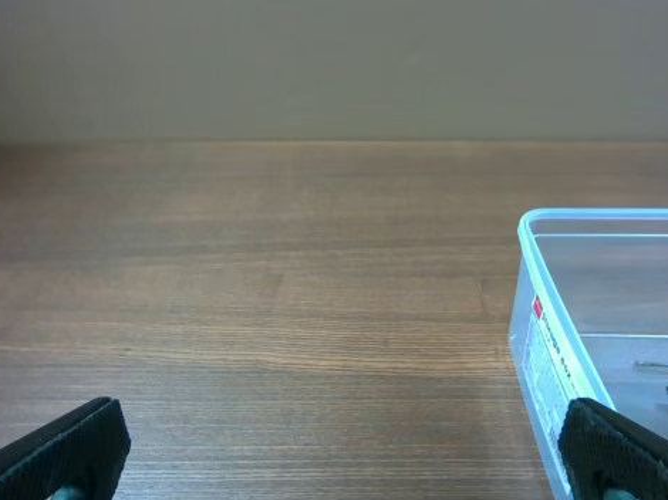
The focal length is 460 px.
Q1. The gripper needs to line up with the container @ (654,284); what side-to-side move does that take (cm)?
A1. 19.9 to the right

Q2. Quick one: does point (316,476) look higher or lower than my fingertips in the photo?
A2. lower

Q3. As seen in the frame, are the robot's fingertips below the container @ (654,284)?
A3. yes

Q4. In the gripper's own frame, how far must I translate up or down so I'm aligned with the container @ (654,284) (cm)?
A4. 7.4 down

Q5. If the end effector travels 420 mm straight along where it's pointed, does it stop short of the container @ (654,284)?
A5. no

